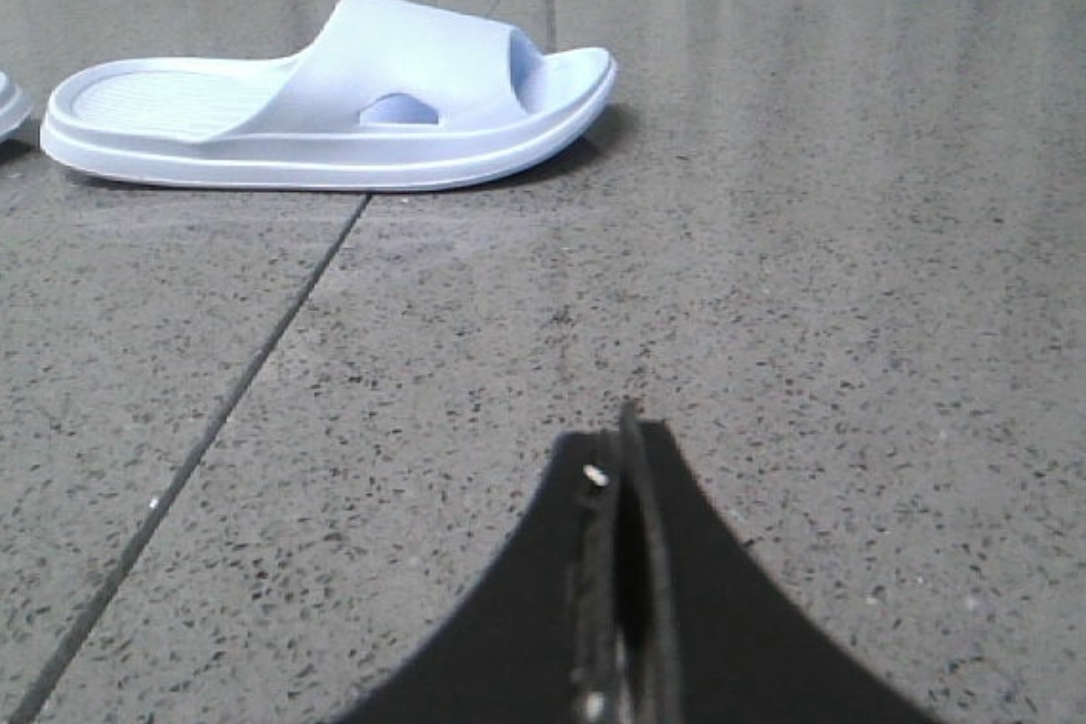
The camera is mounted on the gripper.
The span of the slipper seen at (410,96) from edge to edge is 0.070m.
